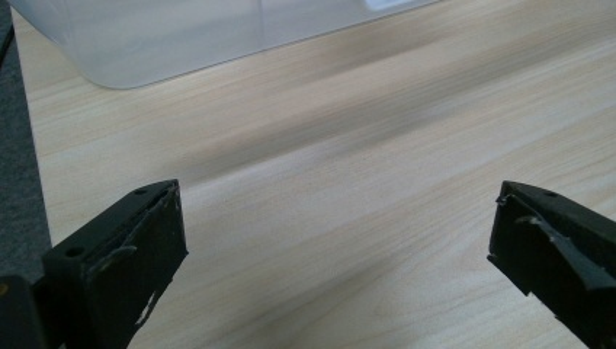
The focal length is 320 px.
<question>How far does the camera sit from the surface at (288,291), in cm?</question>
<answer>13.0</answer>
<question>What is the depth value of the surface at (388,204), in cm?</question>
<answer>14.5</answer>
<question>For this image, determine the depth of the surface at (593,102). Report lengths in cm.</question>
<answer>17.1</answer>
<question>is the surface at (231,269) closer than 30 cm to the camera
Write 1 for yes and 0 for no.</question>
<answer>1</answer>
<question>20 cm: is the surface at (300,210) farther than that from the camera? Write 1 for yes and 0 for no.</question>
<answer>0</answer>
